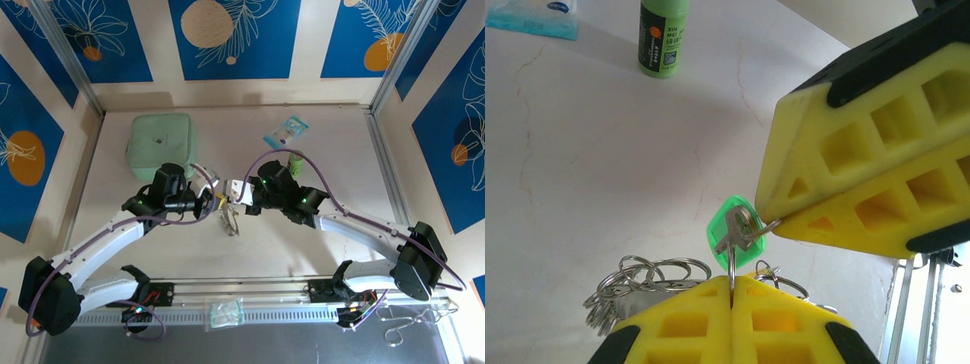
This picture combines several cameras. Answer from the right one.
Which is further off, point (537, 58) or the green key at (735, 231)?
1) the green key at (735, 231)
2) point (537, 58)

2)

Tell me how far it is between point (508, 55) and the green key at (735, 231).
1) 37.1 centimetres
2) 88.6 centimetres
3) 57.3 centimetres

1)

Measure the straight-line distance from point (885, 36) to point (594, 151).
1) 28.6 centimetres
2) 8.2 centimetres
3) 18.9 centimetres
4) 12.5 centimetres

1)

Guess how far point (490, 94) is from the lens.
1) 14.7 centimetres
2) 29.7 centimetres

2)

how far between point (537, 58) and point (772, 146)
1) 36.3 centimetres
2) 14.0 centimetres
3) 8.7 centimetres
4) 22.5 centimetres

1)

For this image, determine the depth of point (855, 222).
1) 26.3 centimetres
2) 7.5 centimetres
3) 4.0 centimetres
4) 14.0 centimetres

2)

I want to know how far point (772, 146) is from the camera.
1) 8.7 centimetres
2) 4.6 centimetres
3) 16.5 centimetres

1)

